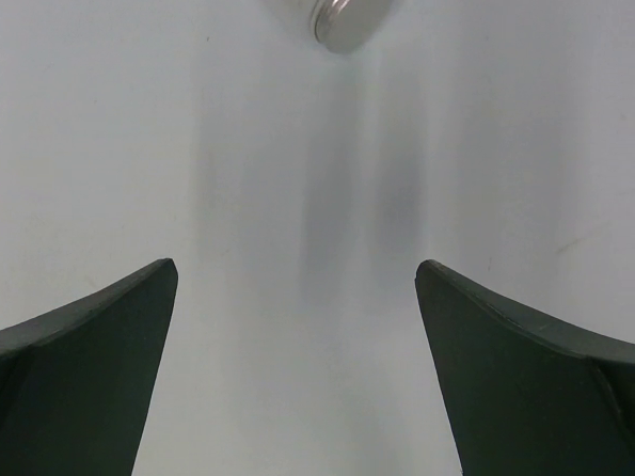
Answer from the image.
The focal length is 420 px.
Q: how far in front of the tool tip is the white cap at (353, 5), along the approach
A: Roughly 0.161 m
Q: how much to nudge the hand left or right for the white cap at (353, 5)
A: 0.033 m right
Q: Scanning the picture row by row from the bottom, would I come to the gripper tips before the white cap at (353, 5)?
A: Yes
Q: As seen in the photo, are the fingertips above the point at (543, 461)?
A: Yes
